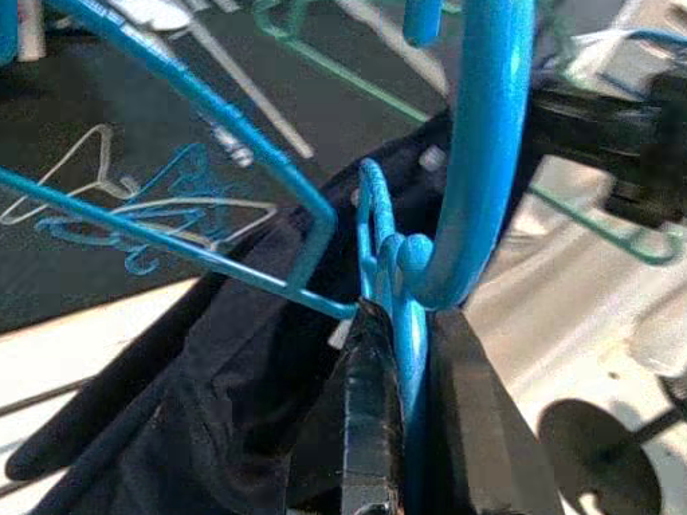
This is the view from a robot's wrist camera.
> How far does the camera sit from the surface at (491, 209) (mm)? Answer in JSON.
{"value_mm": 62}
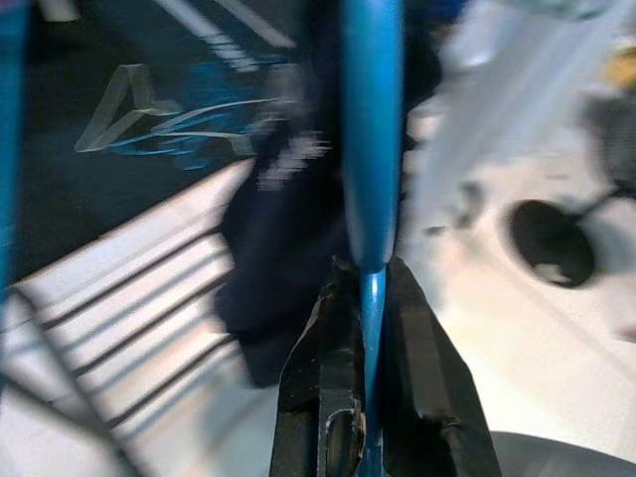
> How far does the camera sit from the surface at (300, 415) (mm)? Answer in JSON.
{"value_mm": 62}
